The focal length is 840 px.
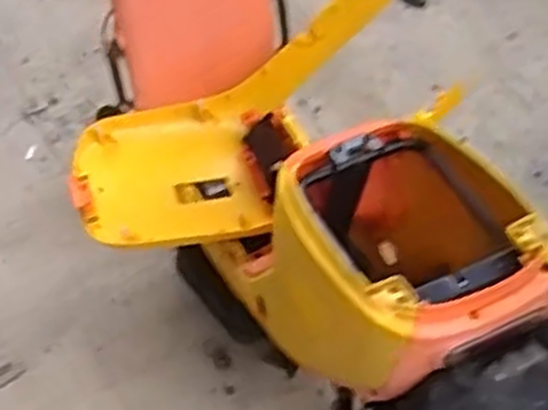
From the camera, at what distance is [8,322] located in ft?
5.27

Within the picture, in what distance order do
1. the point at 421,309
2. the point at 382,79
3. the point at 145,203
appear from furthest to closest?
the point at 382,79 → the point at 145,203 → the point at 421,309

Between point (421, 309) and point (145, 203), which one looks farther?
point (145, 203)

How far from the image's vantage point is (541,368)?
1022mm

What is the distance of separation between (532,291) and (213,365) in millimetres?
755

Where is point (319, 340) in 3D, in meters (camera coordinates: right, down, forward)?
(0.073, 0.223, 1.373)

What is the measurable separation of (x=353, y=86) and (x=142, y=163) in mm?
848

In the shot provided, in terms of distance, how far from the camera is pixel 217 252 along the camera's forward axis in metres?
1.44

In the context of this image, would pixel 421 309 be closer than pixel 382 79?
Yes

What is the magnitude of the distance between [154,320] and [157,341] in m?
0.05

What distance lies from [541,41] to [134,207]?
1391 millimetres

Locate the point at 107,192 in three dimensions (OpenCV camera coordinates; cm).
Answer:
(-30.1, -2.2, 149.9)

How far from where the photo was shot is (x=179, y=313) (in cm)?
164.6

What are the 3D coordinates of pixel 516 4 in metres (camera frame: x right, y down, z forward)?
(0.671, -0.556, 2.501)

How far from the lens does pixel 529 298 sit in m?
1.00

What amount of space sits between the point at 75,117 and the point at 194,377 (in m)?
0.79

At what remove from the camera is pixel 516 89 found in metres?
2.27

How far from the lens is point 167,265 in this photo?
5.602 feet

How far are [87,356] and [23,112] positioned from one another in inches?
27.98

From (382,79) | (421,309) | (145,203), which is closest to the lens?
(421,309)

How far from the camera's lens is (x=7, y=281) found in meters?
1.68

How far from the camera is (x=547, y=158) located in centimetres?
212.8
